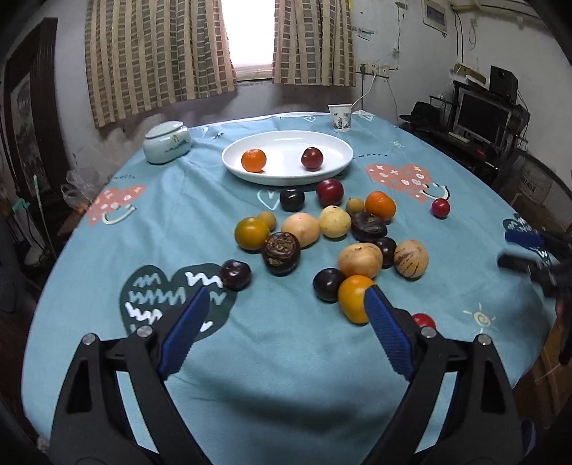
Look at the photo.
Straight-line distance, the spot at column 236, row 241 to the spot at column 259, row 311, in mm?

86 mm

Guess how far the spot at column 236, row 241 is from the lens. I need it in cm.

24.3 cm

